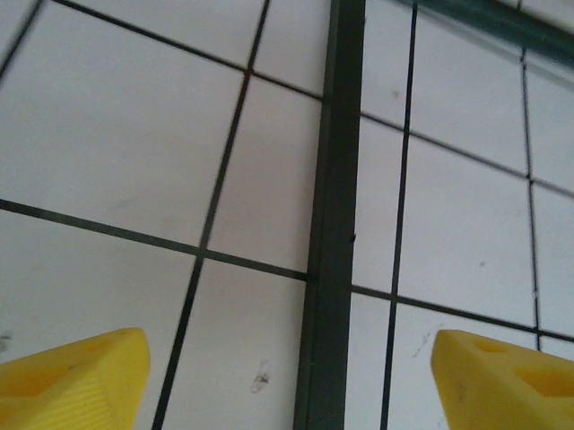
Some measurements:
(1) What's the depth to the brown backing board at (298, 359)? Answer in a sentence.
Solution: I don't see any brown backing board in this image.
(2) How long would a straight line from the spot at pixel (358, 156) to the spot at pixel (423, 348) be? Tell me briefly.
Solution: Straight line: 10.6 centimeters.
(3) Depth estimate for the spot at pixel (315, 55), please. Tell me briefly.
Solution: Roughly 20.6 centimeters from the viewpoint.
(4) Work out how far the rail at (334, 270) is from the camera's viewpoint. Tell me briefly.
Solution: Maybe 16.7 centimeters.
